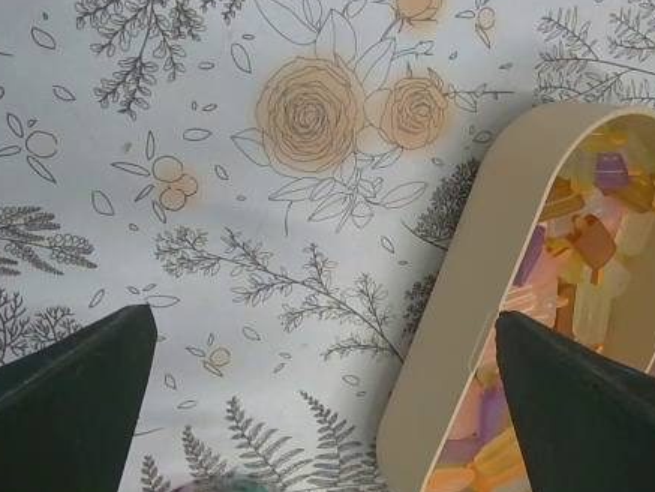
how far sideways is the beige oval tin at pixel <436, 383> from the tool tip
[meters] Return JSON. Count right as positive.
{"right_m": 0.042}

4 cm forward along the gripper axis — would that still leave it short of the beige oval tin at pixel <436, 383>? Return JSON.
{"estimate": false}

